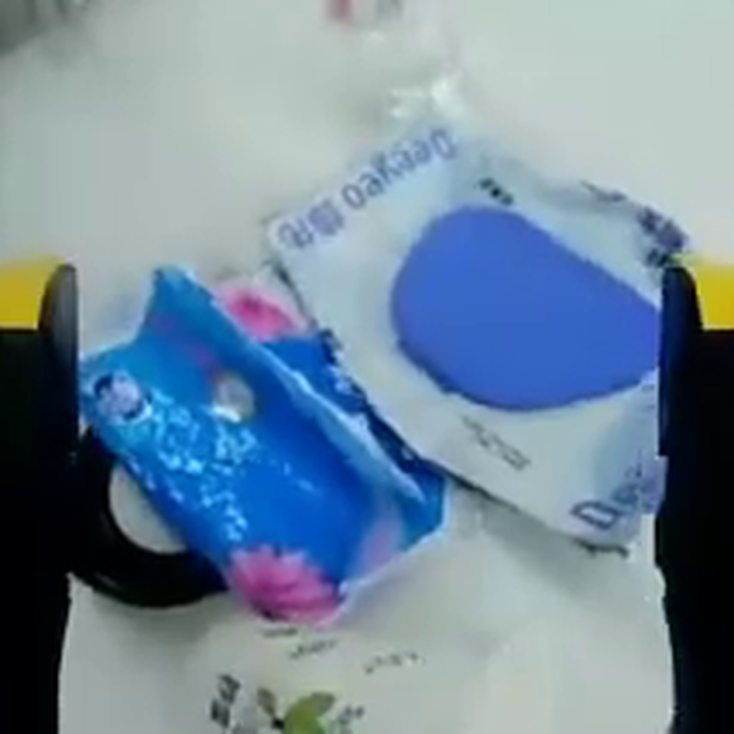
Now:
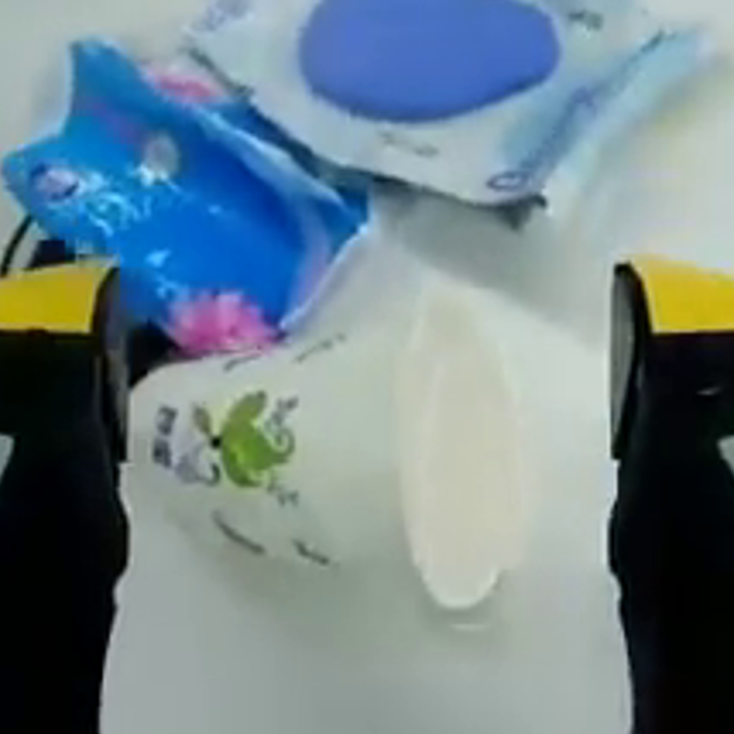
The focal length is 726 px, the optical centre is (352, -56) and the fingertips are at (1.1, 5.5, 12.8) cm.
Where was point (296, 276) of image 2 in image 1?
[362, 541]
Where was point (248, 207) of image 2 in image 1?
[322, 471]
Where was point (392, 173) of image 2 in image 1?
[476, 479]
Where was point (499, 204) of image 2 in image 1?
[581, 537]
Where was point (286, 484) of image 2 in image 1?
out of view
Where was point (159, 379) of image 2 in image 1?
[220, 644]
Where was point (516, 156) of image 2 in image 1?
[606, 484]
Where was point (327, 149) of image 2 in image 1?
[410, 432]
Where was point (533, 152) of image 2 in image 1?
[624, 486]
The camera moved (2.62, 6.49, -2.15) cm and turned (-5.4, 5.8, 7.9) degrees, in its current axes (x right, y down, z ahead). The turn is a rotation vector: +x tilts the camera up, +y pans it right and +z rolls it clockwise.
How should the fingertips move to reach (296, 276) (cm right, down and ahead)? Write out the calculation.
Same point in image 1: (362, 541)
Lens distortion: too large to triangulate
Depth ~ 20.4 cm
Right of the camera ~ -1.7 cm
Down from the camera ~ 10.1 cm
From the fingertips = (right, down, depth) - fingertips = (-1.7, 10.1, 20.4) - (1.1, 5.5, 12.8) = (-2.8, 4.6, 7.6) cm
Would closing now pinch that exact spot? no
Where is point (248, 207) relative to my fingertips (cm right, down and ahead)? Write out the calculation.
Same point in image 1: (322, 471)
Lens distortion: too large to triangulate
Depth ~ 22.3 cm
Right of the camera ~ -3.4 cm
Down from the camera ~ 8.6 cm
From the fingertips = (right, down, depth) - fingertips = (-3.4, 8.6, 22.3) - (1.1, 5.5, 12.8) = (-4.5, 3.1, 9.5) cm
Would closing now pinch that exact spot? no
